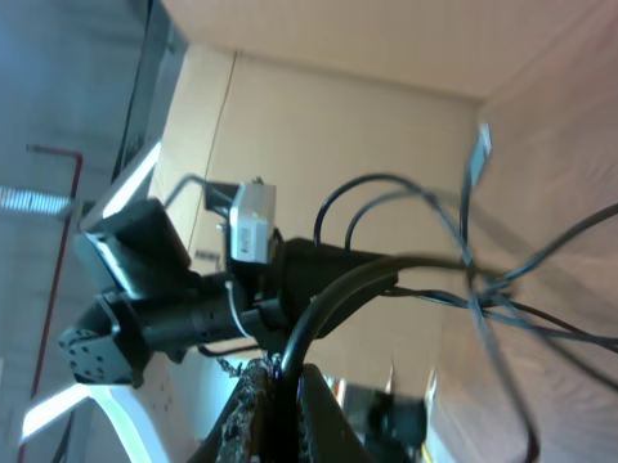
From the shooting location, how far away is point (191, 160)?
113.4 centimetres

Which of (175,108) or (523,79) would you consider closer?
(523,79)

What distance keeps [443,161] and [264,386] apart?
110.7 centimetres

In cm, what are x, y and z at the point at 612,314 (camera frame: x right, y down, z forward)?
(35.1, 9.6, 49.3)

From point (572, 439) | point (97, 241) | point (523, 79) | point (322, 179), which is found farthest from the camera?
point (322, 179)

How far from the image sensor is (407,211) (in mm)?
1102

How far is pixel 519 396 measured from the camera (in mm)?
655

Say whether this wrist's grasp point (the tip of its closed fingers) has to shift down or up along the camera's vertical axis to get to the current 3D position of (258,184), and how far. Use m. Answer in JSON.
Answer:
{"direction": "up", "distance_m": 0.065}

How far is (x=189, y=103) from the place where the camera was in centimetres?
114.5

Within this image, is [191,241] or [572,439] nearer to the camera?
[572,439]

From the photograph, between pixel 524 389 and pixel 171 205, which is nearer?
pixel 524 389

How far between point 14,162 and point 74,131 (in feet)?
1.871

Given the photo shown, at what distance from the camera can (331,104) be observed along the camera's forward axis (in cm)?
112.0

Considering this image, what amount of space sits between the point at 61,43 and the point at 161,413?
399.0 centimetres

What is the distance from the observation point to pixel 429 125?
110.6 centimetres

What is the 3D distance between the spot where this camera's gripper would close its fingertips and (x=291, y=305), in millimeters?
193

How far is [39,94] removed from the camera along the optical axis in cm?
323.1

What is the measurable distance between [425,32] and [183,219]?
736mm

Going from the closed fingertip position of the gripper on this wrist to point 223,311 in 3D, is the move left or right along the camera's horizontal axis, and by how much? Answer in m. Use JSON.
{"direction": "left", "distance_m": 0.059}

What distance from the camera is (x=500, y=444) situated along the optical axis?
0.687m

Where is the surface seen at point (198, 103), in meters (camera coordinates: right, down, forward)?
(-0.305, -0.354, 1.143)

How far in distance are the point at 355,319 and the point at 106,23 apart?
3673mm

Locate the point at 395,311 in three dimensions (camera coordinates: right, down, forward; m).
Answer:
(0.223, 0.207, 1.086)

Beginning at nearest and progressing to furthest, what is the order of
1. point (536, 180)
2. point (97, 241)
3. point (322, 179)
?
point (97, 241) → point (536, 180) → point (322, 179)

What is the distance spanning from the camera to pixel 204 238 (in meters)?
1.118

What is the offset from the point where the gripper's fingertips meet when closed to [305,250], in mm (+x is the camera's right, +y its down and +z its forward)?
(1, -21, 211)

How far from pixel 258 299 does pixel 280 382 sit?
0.202 meters
